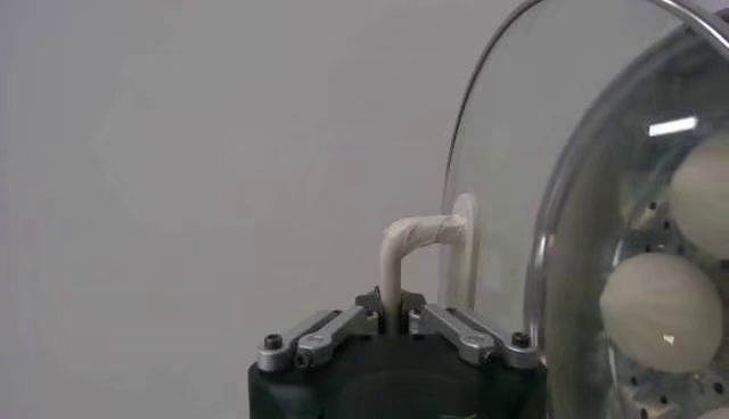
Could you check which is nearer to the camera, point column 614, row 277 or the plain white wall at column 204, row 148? Point column 614, row 277.
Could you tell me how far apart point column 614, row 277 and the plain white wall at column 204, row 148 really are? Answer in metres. 0.466 m.
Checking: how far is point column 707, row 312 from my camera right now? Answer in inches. 8.5 in.
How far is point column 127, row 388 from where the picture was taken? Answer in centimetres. 49.3 cm.
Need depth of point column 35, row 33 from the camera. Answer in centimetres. 50.4 cm.
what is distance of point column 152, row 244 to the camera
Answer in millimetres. 489 mm.
